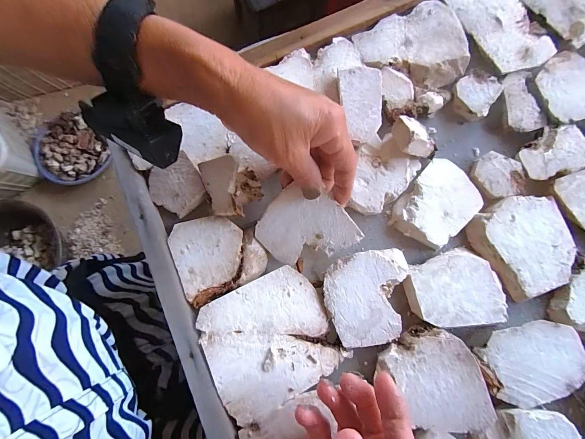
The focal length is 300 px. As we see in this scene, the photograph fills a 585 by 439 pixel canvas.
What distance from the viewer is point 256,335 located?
0.26m

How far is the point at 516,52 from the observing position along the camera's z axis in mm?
305

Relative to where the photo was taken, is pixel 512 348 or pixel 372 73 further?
pixel 372 73

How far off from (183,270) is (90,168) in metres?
1.15

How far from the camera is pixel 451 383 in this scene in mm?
246

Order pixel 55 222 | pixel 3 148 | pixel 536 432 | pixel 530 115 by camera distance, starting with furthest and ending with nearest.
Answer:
pixel 55 222 → pixel 3 148 → pixel 530 115 → pixel 536 432

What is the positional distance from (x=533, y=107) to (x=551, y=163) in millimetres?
59

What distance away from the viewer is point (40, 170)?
117.4 centimetres

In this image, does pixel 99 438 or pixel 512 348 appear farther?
pixel 512 348

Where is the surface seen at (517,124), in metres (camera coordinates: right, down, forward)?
(0.224, -0.094, 0.302)

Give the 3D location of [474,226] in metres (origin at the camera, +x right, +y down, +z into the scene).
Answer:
(0.171, 0.006, 0.285)

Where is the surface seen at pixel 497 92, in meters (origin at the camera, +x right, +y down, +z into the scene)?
(0.203, -0.126, 0.301)

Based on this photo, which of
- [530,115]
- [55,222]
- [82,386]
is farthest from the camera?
[55,222]

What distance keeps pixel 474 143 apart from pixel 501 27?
0.12 metres

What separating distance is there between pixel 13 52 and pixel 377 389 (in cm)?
32.3

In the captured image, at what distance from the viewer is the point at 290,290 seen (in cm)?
27.1

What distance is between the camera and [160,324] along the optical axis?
0.35m

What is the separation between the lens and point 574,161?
0.29 meters

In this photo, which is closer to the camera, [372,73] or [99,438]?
[99,438]

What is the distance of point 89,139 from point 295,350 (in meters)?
1.27

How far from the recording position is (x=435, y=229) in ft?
0.92

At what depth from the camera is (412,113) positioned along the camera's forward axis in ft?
0.98

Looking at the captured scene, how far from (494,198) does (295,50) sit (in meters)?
0.25
